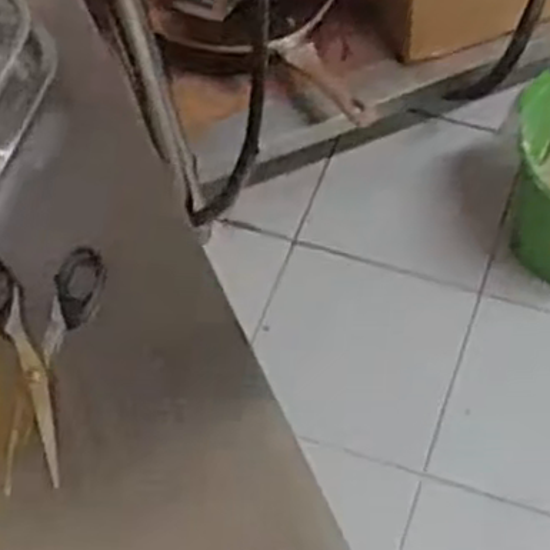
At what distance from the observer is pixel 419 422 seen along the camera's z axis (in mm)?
1397

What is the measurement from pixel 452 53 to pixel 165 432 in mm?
954

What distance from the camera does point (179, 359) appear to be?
0.60 meters

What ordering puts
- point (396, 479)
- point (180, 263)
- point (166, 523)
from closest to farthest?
point (166, 523) → point (180, 263) → point (396, 479)

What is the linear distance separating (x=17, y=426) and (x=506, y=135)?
100.4cm

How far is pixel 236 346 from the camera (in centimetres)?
59.8

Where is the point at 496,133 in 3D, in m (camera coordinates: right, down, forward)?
(0.325, -0.207, 1.446)

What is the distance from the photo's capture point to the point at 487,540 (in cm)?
128.2

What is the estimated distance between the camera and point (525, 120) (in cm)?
132.4

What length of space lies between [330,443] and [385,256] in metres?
0.33

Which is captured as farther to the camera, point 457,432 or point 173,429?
point 457,432

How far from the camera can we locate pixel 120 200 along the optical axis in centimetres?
65.8

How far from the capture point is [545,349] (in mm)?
1441

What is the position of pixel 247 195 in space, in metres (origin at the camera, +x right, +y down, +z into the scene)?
(-0.040, -0.122, 1.536)

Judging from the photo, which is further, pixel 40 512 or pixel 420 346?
pixel 420 346

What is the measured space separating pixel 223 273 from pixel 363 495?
0.39m

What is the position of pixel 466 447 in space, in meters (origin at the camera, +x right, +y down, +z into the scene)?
(0.274, 0.247, 1.397)

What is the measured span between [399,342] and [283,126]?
0.35 m

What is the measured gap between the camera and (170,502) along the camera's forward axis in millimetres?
554

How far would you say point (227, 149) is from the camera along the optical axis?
142.7 cm

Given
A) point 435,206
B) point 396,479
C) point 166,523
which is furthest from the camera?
point 435,206

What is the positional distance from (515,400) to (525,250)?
0.23 metres
